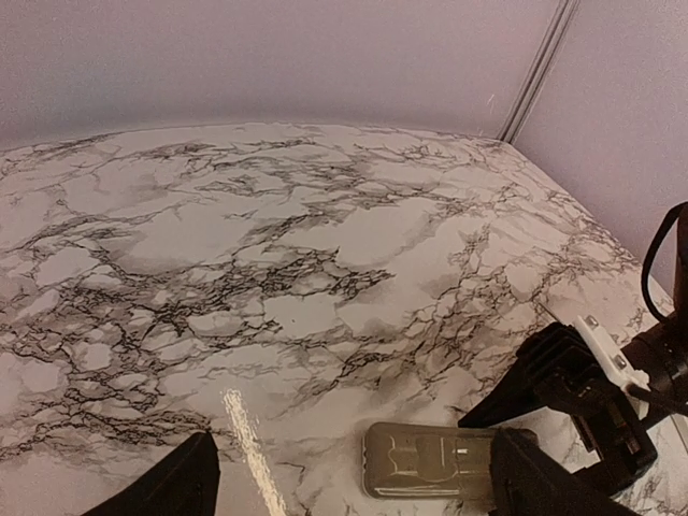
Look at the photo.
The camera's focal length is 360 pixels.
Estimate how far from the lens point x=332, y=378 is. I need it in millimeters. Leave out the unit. 242
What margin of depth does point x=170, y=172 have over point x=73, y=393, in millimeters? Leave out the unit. 186
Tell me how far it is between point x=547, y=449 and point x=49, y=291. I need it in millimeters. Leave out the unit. 411
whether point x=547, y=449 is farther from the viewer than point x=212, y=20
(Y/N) N
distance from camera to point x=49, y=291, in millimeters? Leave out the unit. 217
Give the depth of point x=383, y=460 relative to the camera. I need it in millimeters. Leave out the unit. 188
